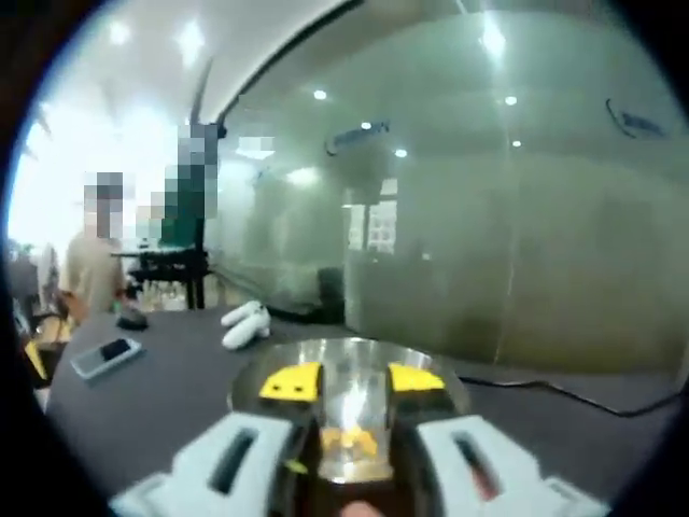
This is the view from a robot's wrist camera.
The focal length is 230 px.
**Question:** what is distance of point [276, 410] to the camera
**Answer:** 6.1 cm

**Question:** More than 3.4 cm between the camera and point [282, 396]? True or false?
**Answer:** True

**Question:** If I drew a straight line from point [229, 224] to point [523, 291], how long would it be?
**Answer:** 149.9 cm

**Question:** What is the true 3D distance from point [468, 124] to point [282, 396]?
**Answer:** 53.7 cm

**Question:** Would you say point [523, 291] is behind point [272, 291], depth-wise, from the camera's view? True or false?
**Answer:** False

